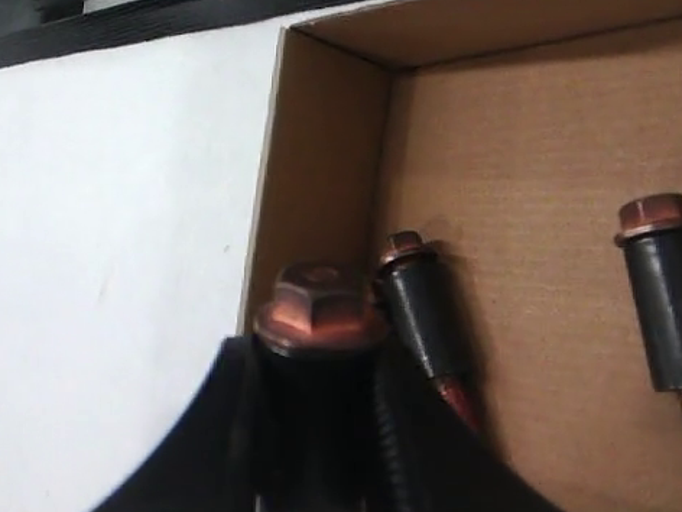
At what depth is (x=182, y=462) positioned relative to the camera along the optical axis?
0.081m

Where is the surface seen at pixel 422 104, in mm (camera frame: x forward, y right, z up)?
(236, 27, 51)

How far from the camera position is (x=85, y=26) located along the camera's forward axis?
44.1 cm

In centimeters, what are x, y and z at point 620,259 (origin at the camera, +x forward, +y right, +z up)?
(18.5, 7.1, -0.1)

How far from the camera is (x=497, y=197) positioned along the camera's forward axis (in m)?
0.212

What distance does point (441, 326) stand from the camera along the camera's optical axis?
0.202m

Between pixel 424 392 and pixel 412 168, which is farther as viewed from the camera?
pixel 412 168

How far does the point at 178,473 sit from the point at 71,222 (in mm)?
362

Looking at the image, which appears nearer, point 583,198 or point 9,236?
point 583,198

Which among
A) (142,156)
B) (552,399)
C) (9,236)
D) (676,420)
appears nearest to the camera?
(676,420)

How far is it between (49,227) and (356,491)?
0.374m

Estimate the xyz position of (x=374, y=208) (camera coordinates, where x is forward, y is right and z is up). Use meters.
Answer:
(0.240, 0.011, 0.016)

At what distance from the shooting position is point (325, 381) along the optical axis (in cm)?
10.1

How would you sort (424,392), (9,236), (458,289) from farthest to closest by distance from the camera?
(9,236) > (458,289) > (424,392)

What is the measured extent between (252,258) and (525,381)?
8.3 cm

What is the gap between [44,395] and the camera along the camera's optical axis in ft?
1.314

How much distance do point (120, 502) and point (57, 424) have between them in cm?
34.3

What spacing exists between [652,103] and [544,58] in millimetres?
36

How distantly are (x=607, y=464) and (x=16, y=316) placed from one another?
37.5cm

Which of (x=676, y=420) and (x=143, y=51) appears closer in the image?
(x=676, y=420)

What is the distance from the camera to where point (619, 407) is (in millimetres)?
179

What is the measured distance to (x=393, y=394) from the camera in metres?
0.098

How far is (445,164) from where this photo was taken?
0.742ft
